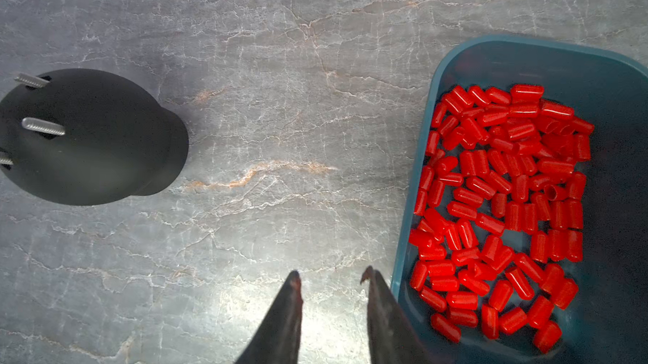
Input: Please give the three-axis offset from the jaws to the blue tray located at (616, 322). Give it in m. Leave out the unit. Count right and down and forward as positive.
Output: +0.20, +0.09, +0.04
